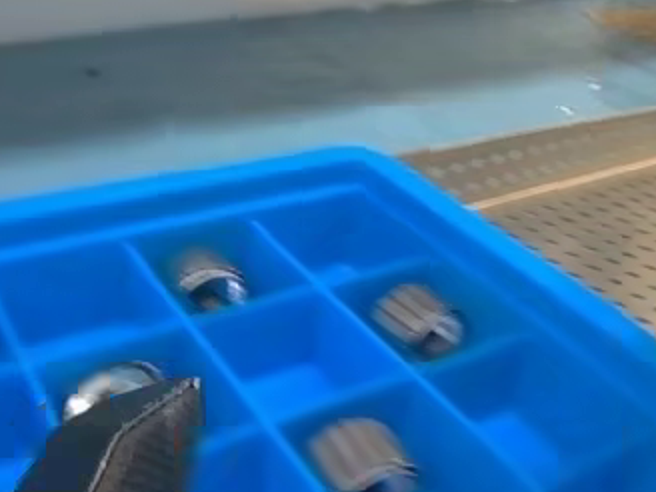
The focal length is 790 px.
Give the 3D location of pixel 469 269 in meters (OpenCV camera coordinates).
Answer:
(0.053, 0.009, 0.298)

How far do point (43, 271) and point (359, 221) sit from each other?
0.13 meters

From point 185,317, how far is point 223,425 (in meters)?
0.04

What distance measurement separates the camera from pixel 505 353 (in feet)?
0.89

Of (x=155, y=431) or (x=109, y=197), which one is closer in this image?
(x=155, y=431)

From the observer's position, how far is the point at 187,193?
30.0cm

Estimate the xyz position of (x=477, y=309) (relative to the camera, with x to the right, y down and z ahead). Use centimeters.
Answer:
(5.6, 2.4, 29.6)

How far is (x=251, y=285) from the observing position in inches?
12.47

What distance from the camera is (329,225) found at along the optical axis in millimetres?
340

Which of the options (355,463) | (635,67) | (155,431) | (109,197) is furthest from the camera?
(635,67)

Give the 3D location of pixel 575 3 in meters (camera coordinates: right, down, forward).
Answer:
(0.279, -0.273, 0.908)

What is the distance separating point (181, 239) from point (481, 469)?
14.4 cm

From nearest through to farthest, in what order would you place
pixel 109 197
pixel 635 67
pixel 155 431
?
1. pixel 155 431
2. pixel 109 197
3. pixel 635 67

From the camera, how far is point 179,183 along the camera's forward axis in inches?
11.84

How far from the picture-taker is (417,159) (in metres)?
0.40

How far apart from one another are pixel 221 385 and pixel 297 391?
40 mm

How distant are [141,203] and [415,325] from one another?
0.361ft

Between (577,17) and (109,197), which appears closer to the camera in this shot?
(109,197)

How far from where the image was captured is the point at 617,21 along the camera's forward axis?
0.86 metres

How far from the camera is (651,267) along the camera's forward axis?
396 millimetres

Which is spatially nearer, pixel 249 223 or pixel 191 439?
pixel 191 439

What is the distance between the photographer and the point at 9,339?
9.70 inches

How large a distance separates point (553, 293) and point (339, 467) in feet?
0.33
